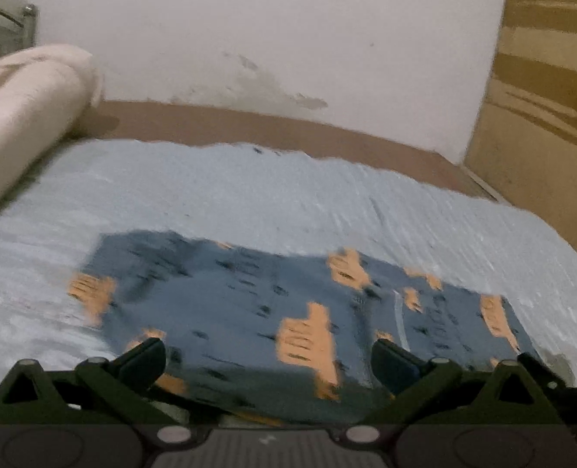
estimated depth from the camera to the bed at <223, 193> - 46.1 cm.
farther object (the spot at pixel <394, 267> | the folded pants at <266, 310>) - The spot at pixel <394, 267>.
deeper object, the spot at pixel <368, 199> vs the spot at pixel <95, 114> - The spot at pixel <95, 114>.
